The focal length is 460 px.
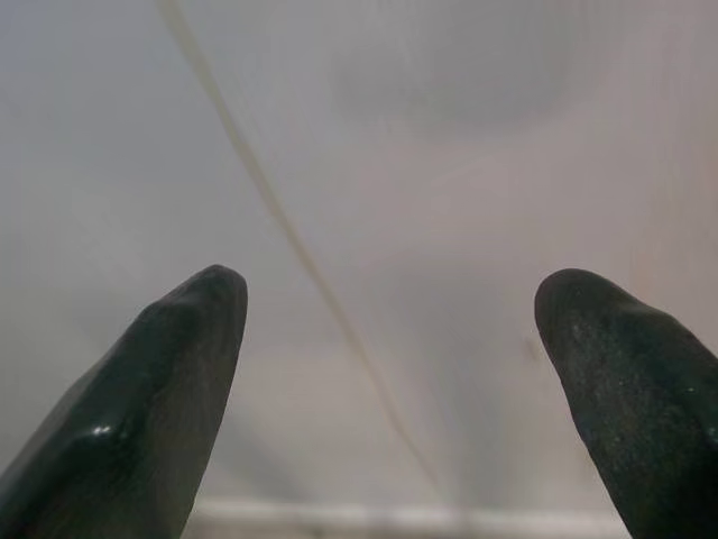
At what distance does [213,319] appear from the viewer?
3.12 inches

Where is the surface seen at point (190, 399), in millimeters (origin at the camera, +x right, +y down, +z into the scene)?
(-25, 20, 69)

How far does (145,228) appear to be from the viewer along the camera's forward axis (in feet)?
0.89

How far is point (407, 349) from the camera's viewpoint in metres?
0.33

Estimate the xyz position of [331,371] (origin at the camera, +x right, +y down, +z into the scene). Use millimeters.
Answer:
(-22, 85, 360)

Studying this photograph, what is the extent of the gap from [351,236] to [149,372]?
0.20 meters

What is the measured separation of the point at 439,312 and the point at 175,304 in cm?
23.4

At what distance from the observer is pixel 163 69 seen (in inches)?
7.84

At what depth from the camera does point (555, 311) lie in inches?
3.62

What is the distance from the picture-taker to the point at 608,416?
0.07 metres

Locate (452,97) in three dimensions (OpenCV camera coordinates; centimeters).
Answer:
(3.9, -6.9, 19.1)

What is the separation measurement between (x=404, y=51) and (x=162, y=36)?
0.329 feet

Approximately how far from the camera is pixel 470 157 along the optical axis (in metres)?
0.21

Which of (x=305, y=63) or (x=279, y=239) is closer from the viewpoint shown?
(x=305, y=63)

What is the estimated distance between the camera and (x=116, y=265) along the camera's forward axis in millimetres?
300

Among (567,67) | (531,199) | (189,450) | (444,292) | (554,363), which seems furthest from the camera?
(444,292)

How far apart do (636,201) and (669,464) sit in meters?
0.19

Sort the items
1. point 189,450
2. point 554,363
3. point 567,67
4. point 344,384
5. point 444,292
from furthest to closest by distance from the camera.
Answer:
point 344,384 > point 444,292 > point 567,67 > point 554,363 > point 189,450

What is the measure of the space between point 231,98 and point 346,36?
60mm

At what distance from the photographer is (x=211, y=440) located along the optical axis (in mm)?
82

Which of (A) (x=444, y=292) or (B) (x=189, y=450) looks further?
(A) (x=444, y=292)

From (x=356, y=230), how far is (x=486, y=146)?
84mm

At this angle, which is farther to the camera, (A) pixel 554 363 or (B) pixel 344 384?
(B) pixel 344 384
